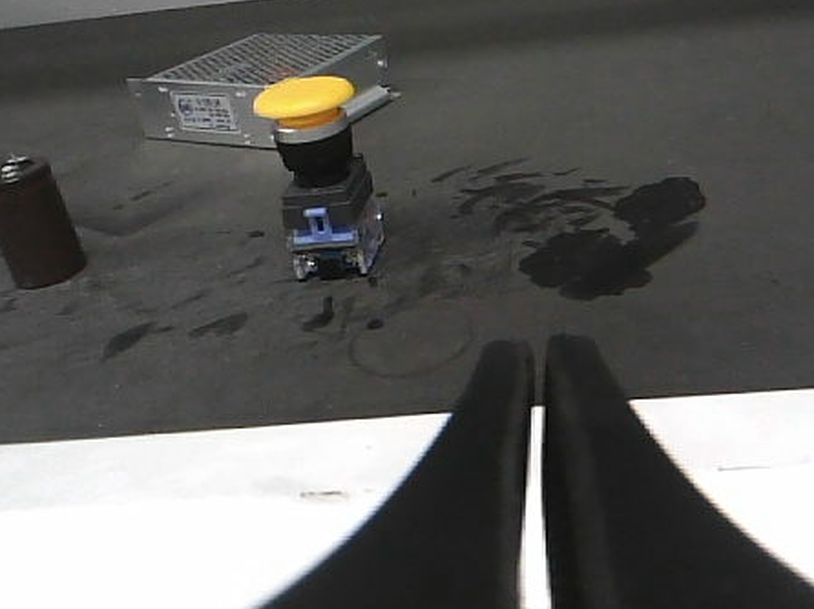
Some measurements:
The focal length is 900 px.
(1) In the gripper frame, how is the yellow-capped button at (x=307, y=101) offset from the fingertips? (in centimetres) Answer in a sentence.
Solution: Move the gripper 8.3 cm to the left, 2.3 cm down and 22.8 cm forward.
